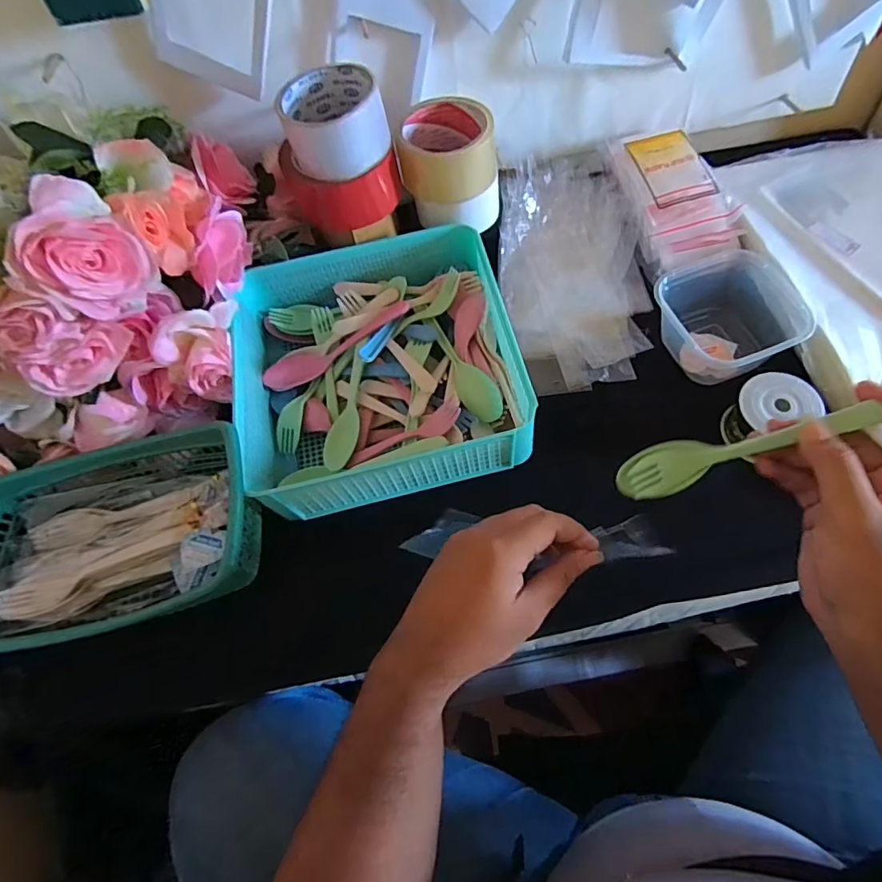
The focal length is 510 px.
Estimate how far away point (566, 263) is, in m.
0.533
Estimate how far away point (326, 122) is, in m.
0.425
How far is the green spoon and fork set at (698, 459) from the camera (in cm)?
32.1
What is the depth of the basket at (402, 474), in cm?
48.9
